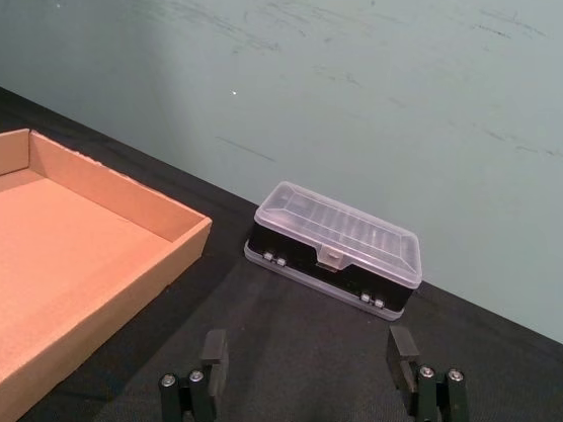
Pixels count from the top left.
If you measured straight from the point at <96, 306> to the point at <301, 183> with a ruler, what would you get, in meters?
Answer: Just about 0.536 meters.
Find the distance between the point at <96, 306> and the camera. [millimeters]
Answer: Looks like 221 millimeters.
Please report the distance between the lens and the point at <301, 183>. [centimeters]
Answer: That's 72.9 centimeters.
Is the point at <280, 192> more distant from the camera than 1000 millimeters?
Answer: No
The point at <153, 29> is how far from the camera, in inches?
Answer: That's 27.9 inches.
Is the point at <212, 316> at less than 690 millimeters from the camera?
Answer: Yes
